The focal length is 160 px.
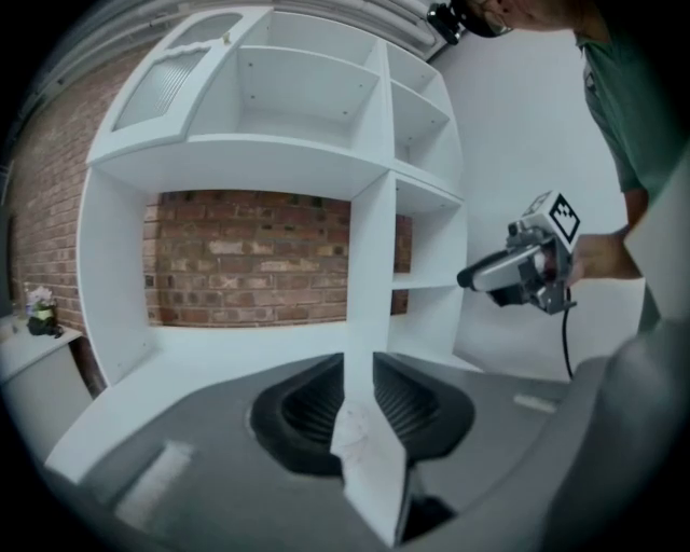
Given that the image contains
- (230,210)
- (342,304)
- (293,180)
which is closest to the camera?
(293,180)

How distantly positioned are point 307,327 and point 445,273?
48.6 cm

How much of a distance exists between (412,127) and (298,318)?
2.785 feet

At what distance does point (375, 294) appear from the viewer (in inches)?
15.10

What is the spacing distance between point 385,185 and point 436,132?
424 mm

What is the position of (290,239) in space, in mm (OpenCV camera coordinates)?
(-210, -119, 545)

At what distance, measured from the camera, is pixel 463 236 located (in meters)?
0.43

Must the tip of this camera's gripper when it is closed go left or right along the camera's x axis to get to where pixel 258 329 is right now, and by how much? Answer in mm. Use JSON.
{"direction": "left", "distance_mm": 296}

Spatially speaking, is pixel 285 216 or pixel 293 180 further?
pixel 285 216

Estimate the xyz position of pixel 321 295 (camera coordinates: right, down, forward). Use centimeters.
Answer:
(-10.9, 8.5, 61.1)

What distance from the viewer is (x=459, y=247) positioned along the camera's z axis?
1.448 ft

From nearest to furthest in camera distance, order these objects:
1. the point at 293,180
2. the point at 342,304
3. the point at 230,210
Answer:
the point at 293,180
the point at 230,210
the point at 342,304

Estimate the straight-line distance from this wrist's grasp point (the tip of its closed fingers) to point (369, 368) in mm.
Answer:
359

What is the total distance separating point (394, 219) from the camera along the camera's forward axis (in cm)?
33.1

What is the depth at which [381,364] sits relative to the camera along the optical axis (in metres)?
0.10

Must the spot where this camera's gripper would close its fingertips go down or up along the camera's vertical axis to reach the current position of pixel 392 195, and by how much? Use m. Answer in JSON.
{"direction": "up", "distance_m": 0.221}

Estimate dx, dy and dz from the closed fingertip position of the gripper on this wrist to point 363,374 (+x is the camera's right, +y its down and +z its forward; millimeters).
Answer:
(31, 242, 320)

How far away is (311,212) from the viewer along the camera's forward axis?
1.845 feet

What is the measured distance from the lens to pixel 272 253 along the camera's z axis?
1.729 ft

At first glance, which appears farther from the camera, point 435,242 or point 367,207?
point 435,242

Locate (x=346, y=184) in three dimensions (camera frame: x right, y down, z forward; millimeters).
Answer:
(-10, -241, 409)

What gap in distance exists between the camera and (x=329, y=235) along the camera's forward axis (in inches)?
23.55

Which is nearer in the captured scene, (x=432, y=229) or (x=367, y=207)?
(x=367, y=207)

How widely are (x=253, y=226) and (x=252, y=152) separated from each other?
11.59 inches

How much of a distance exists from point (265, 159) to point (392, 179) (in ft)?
0.89

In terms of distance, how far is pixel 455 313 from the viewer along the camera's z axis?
0.45 metres

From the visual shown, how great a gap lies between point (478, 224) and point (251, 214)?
993 mm
